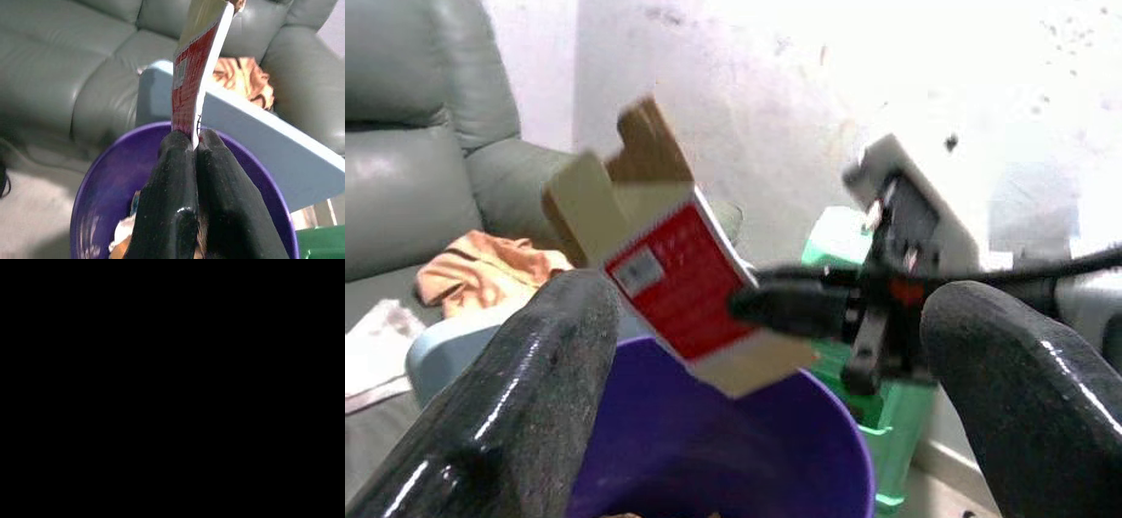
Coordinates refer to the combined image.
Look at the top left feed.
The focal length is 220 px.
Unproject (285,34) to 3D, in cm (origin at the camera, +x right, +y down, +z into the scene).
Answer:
(43.2, -35.3, 83.8)

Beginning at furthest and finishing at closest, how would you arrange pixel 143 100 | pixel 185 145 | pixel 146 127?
1. pixel 143 100
2. pixel 146 127
3. pixel 185 145

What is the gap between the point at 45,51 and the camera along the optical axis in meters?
0.579

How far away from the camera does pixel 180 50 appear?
132 mm

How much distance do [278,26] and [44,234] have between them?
1.104 meters

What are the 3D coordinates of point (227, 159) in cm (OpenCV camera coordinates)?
(1.7, 1.1, 6.9)

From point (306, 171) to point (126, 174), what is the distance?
0.947 feet

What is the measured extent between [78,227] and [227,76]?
61.5cm

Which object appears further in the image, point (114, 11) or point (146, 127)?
point (114, 11)

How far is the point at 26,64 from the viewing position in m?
0.532

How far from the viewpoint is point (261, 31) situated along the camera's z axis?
82.8 cm

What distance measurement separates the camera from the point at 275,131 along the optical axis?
315 mm

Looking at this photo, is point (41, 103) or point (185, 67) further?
point (41, 103)

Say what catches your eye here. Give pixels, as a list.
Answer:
- red carton (196, 81)

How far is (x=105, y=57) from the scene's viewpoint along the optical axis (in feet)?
2.140

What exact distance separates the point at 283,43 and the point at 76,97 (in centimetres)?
75.2

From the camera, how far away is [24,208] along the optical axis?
721 millimetres

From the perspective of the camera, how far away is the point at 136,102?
54.8 cm
